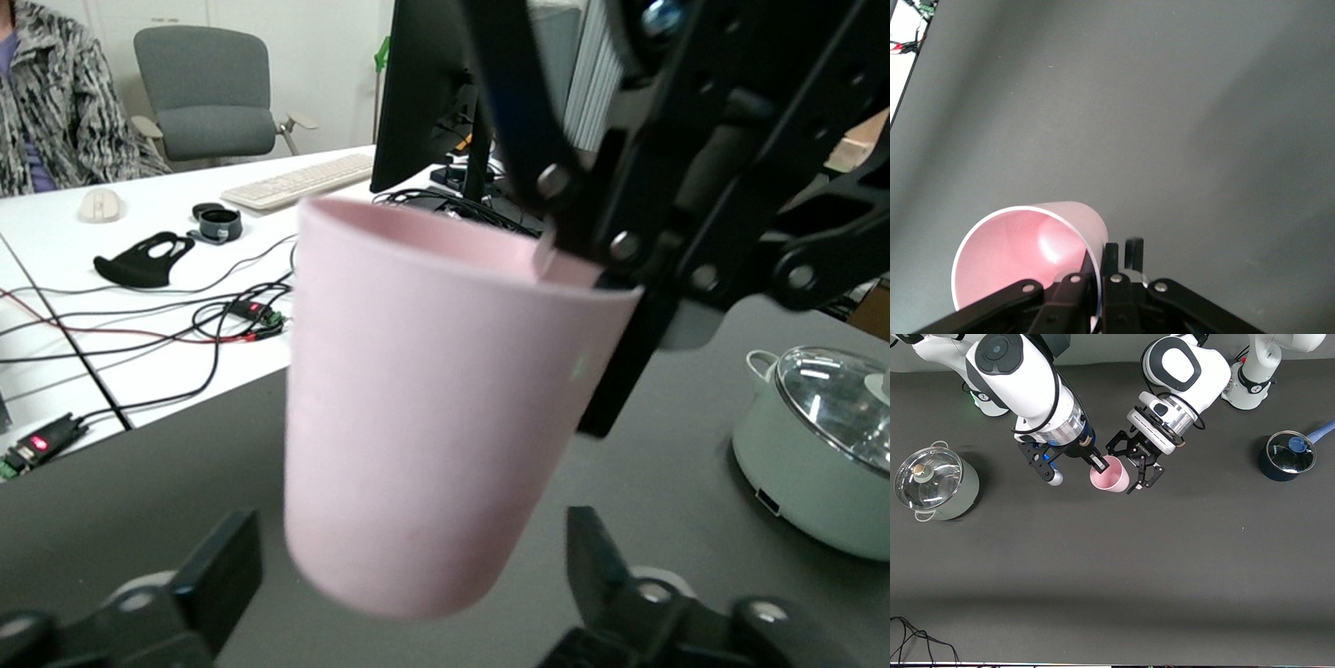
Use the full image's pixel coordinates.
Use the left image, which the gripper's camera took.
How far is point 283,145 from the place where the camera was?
7.007ft

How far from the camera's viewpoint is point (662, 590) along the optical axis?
0.344 ft

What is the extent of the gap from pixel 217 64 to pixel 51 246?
1285mm

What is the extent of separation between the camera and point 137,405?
25.51 inches

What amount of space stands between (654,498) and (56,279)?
2.978 ft

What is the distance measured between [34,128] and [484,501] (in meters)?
1.646

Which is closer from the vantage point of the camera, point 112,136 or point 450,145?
point 450,145

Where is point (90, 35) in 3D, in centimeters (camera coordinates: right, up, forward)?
(-90.5, 76.6, 134.6)

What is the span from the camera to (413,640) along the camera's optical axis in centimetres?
47.8

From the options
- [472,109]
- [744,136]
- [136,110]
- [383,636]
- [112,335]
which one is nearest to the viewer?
[744,136]

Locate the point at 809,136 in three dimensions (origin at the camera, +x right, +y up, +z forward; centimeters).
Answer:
(7.9, 4.4, 11.6)

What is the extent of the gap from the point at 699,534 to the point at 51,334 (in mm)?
864

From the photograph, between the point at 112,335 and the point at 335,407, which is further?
the point at 112,335

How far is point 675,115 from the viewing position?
4.50 inches

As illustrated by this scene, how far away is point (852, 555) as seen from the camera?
62.5 centimetres

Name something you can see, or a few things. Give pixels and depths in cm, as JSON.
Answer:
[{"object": "cup", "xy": [439, 432], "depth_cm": 12.4}]

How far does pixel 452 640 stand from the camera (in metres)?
0.483

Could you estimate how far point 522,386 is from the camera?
0.397ft
